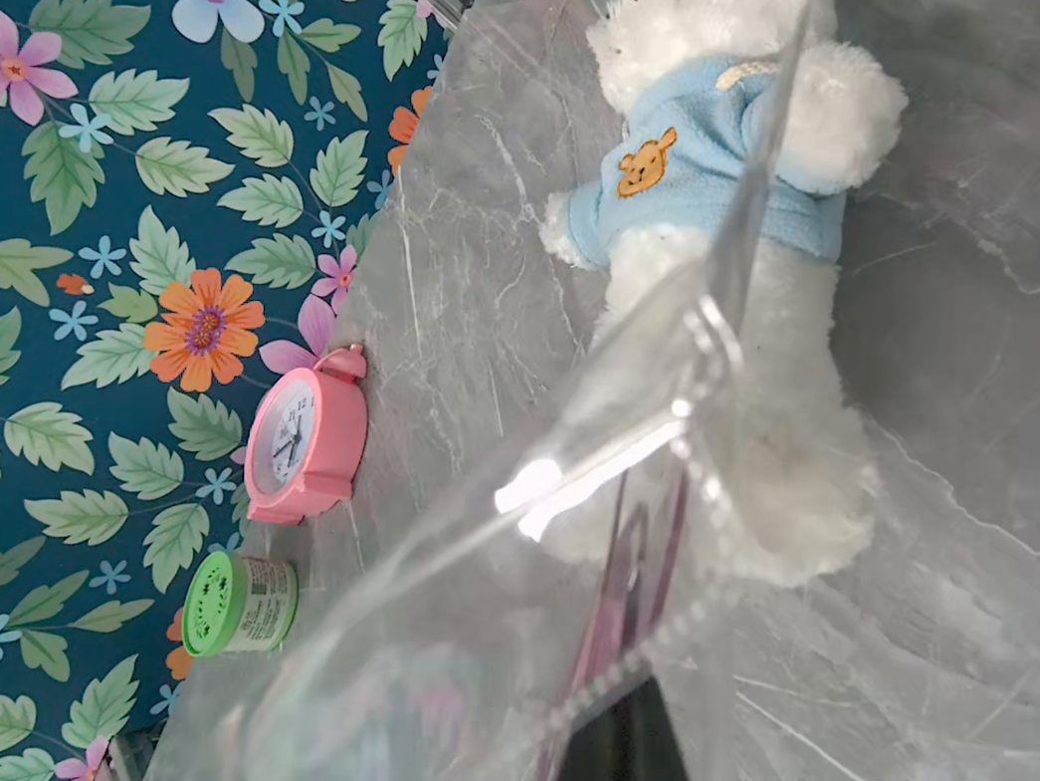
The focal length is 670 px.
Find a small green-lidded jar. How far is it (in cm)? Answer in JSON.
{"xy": [238, 614], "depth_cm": 48.7}
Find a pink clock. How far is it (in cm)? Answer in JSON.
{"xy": [311, 418], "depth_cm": 51.6}
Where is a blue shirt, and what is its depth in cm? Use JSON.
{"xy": [696, 125], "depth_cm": 29.2}
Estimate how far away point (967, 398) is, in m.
0.284
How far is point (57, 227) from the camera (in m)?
0.522
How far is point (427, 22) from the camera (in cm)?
69.9
